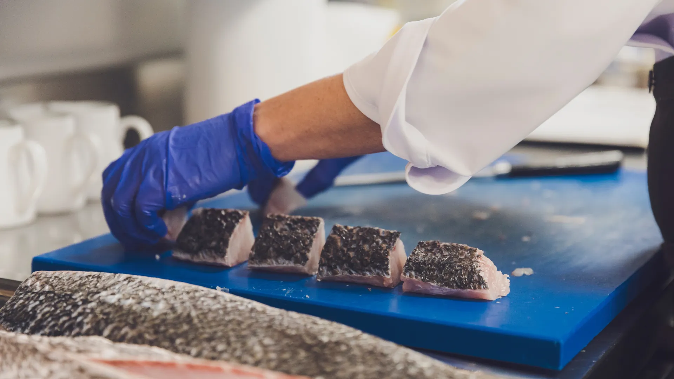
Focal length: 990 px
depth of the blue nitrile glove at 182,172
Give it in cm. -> 88.5 centimeters
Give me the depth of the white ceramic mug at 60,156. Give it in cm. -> 105.7 centimeters
